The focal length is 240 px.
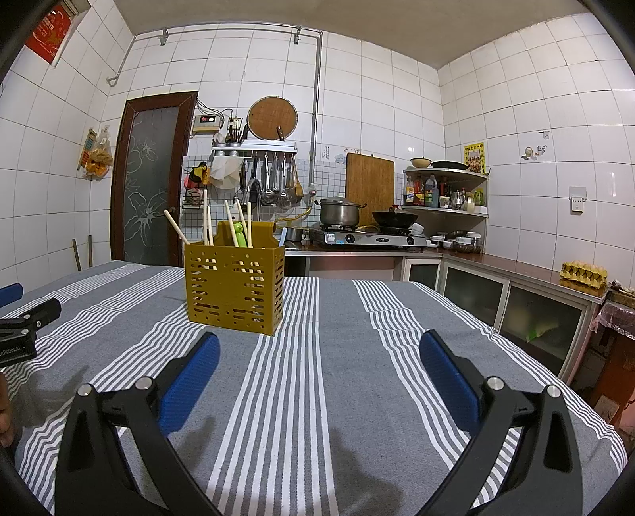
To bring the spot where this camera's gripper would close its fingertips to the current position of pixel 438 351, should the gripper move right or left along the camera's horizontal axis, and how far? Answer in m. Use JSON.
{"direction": "right", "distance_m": 0.048}

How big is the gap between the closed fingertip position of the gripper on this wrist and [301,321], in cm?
28.1

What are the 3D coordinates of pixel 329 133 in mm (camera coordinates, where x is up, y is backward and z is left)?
(978, -1695, -85)

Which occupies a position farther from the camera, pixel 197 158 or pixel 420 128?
pixel 420 128

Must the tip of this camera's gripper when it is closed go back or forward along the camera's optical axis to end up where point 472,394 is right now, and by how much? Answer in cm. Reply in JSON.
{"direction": "back", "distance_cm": 7.1}

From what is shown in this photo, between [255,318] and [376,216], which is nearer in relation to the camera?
[255,318]

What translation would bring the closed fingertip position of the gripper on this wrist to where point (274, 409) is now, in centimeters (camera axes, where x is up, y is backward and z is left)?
(-10.3, -6.8, 4.3)

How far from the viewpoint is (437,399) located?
0.203 m

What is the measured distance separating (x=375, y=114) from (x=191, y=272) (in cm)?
201.7

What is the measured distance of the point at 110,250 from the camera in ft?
4.544

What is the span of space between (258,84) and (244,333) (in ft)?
6.143

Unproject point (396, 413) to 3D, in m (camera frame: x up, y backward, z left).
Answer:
(-0.145, -0.192, -0.075)

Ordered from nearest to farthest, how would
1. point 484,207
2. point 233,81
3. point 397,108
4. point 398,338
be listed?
point 398,338 < point 233,81 < point 484,207 < point 397,108

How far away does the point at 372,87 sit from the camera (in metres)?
1.714

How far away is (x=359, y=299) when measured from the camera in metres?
0.518

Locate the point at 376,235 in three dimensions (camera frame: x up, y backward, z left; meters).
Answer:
(0.146, -1.388, -0.339)

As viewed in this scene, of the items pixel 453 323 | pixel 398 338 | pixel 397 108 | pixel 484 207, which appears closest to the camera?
pixel 398 338

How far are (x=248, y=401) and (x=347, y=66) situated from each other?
2.334m

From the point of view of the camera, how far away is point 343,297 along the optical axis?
20.76 inches

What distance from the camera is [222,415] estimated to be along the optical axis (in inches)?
7.02

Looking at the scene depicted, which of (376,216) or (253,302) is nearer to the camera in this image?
(253,302)

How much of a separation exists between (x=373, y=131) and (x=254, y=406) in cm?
206.7

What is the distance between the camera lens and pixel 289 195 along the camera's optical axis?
5.333 feet

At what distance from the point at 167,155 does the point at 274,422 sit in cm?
185.9

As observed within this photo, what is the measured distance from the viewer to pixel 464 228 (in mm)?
1851

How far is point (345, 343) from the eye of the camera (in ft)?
1.086

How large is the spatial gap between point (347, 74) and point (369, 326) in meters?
2.116
